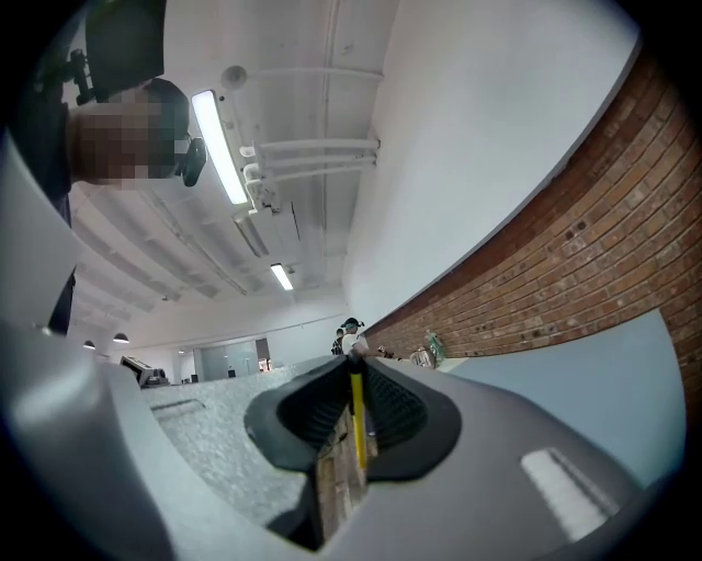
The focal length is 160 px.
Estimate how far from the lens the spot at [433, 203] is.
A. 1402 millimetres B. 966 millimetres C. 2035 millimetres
B
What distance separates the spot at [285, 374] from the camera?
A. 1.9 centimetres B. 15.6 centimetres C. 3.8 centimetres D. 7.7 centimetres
D
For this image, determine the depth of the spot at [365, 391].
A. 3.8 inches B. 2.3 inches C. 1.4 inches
A
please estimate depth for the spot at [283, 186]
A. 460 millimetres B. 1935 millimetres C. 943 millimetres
B
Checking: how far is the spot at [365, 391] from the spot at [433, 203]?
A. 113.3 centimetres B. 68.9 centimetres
A
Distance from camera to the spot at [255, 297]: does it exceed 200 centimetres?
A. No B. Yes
B
